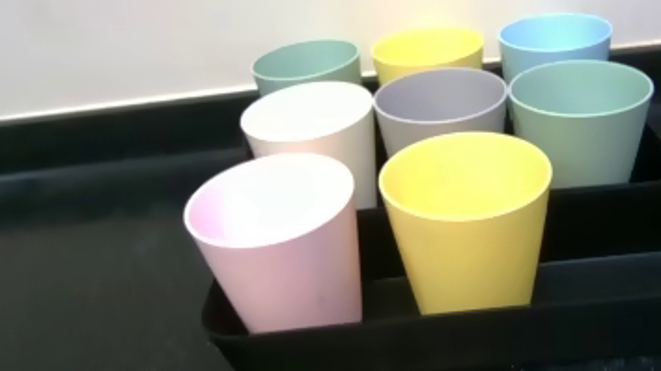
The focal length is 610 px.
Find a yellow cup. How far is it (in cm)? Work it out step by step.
Location: (464, 181)
Opposite edges: (461, 132), (479, 308)
Size in the image = sqrt((479 - 461)^2 + (308 - 132)^2) = 177 px
Actual size ≈ 8.6 cm
Distance = focal length * actual size / size in the image = 610 * 8.6 / 177 = 29.6 cm
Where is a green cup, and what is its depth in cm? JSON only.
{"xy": [579, 97], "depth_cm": 36.9}
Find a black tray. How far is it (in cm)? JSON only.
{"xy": [660, 263], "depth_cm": 33.3}
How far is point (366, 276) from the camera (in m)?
0.353
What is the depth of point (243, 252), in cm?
24.2
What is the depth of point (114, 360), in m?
0.321
